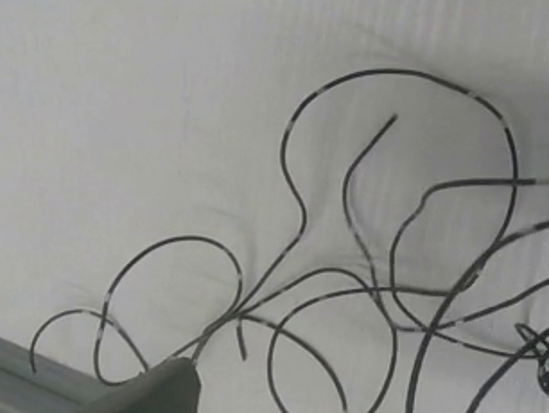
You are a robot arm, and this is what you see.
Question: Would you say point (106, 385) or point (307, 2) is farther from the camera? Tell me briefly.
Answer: Point (106, 385) lies farther out.

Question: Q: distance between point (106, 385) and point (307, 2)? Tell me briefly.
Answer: Around 19 cm, point to point.

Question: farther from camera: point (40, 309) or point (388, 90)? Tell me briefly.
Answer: That would be point (40, 309).

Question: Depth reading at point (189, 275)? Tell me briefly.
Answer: 28 cm or so.

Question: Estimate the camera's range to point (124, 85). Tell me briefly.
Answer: Somewhere near 28 cm.

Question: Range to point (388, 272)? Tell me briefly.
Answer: The depth is 24 cm.

